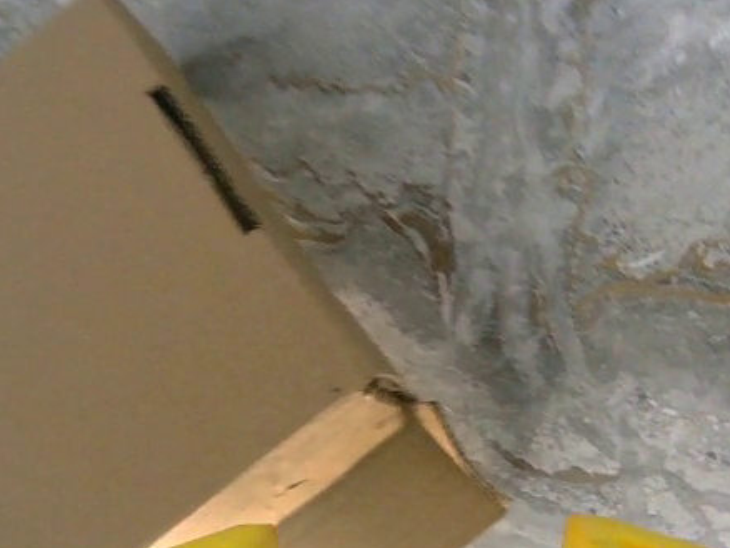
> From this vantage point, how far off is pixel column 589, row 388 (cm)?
18.0 cm
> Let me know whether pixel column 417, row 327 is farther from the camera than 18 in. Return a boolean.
false
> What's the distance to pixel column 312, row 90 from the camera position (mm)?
222 mm
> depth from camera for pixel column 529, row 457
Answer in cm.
19.6 cm
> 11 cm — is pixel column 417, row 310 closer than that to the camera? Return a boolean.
false
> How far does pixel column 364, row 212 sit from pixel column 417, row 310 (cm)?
3.7 cm
